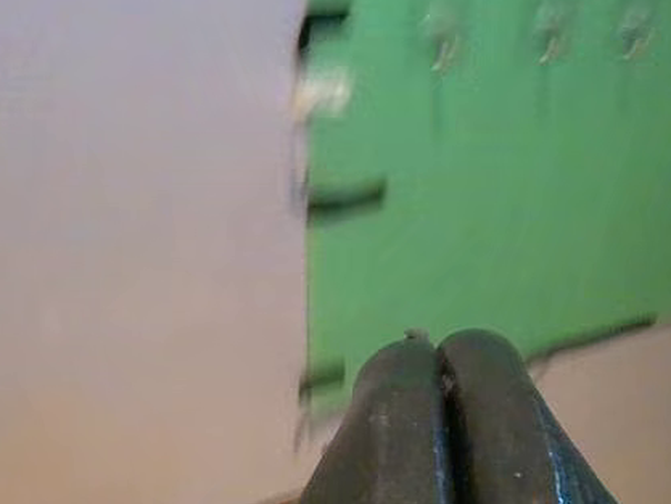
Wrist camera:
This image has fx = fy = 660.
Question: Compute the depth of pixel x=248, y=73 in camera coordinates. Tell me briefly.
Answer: Roughly 15.9 in from the viewpoint.

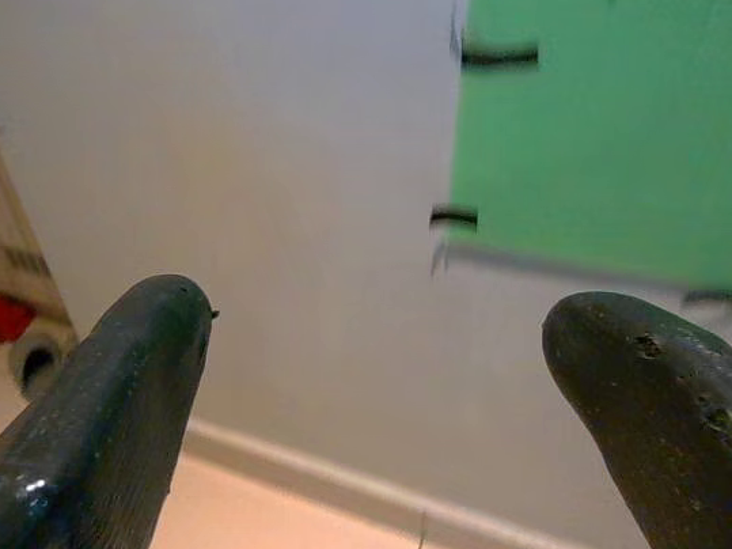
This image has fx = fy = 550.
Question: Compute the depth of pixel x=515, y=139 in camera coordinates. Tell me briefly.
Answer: Roughly 19.1 in from the viewpoint.

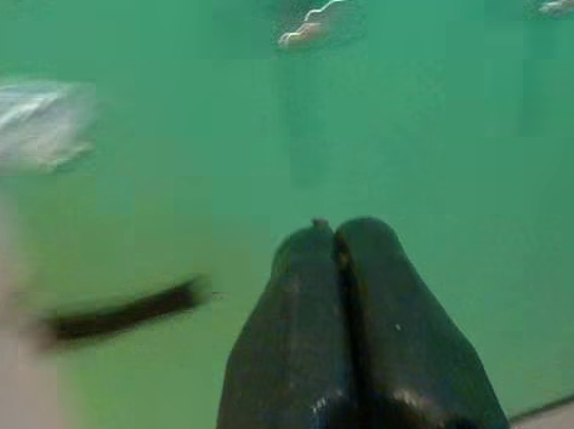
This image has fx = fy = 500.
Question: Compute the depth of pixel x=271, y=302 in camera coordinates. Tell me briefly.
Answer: Roughly 2.8 in from the viewpoint.

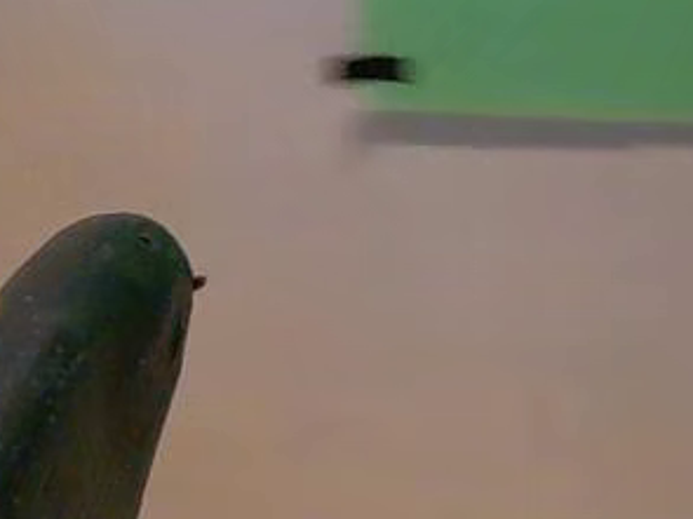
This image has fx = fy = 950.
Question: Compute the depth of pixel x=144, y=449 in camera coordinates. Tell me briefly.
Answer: Roughly 3.5 in from the viewpoint.

